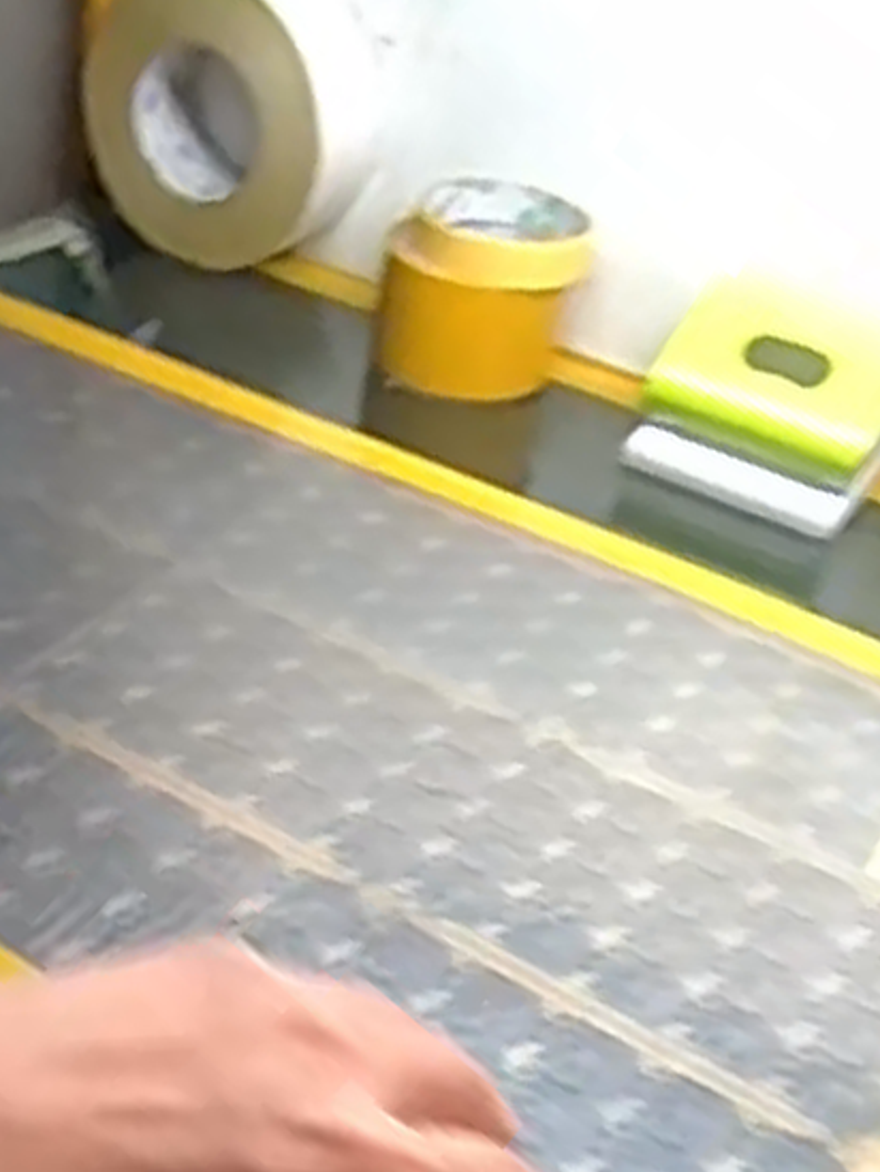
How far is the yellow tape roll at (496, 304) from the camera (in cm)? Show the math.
Endpoints: (483, 176), (483, 404)
Actual span ≈ 10.9 cm
Span in the image = 404 - 176 = 228 px
Focal length ≈ 1570 px
Depth = focal length × actual span / span in the image = 1570 × 10.9 / 228 = 75.1 cm
